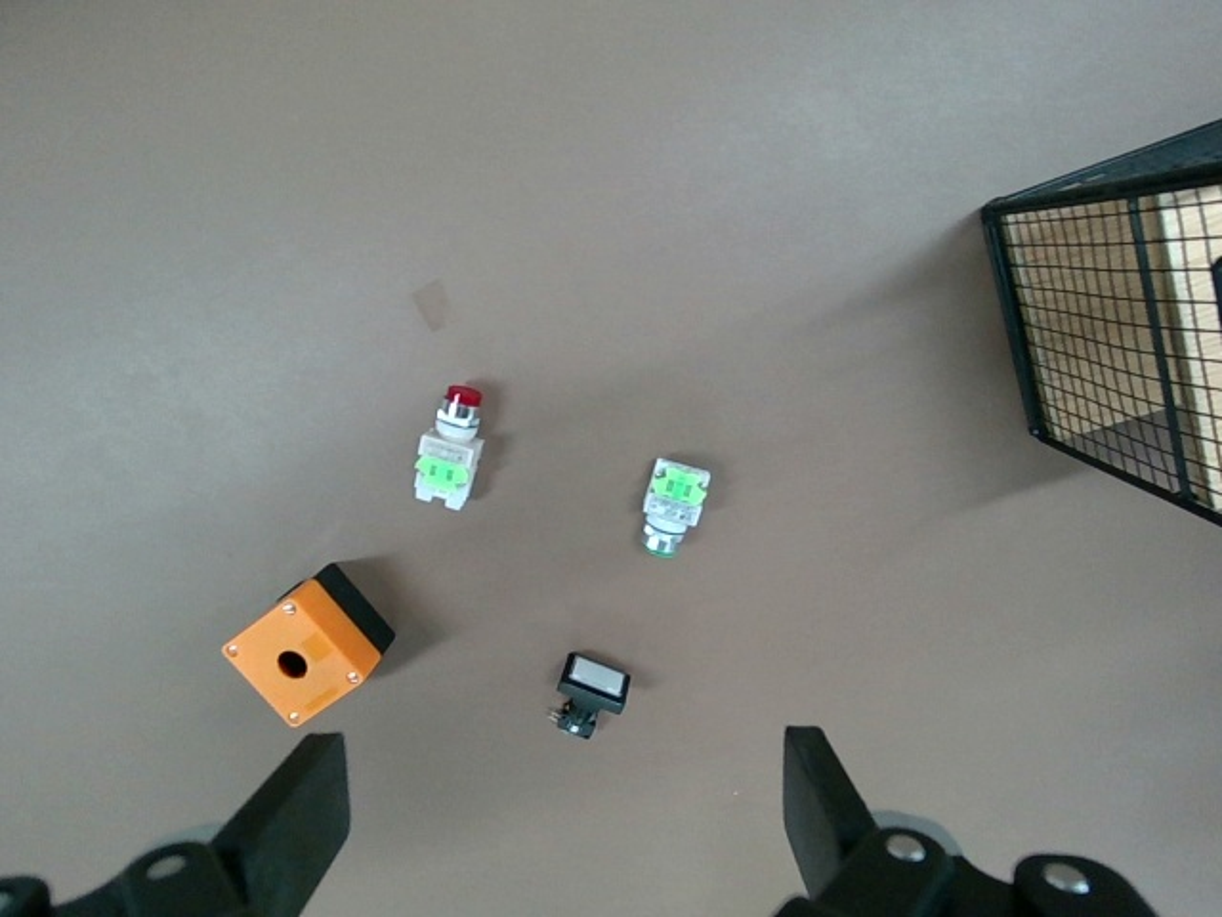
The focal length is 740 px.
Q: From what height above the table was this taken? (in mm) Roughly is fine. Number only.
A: 496
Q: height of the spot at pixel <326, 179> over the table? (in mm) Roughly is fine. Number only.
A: 0
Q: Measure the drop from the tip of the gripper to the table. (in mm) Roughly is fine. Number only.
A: 357
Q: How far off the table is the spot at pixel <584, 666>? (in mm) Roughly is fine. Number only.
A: 15
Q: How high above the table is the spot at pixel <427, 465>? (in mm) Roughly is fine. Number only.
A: 26
